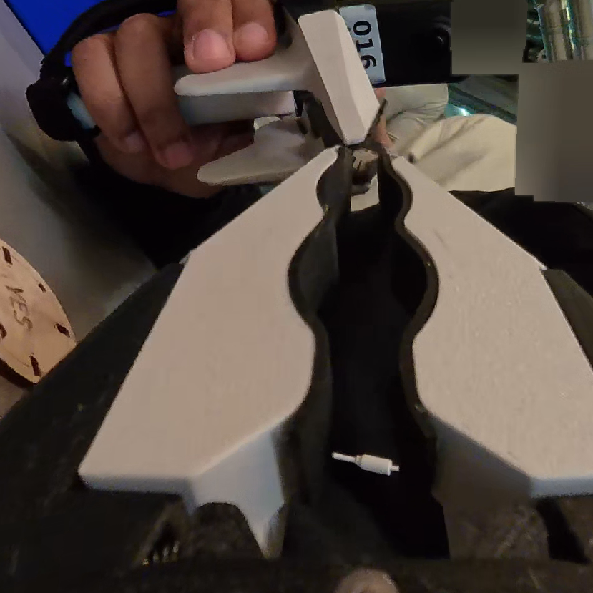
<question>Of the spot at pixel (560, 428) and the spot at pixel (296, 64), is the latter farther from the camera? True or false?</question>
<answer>True</answer>
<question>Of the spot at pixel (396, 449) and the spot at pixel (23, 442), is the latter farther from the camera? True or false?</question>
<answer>False</answer>
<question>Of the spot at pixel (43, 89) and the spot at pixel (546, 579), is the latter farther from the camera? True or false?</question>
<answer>False</answer>
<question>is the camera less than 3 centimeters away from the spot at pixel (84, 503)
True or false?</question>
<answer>False</answer>
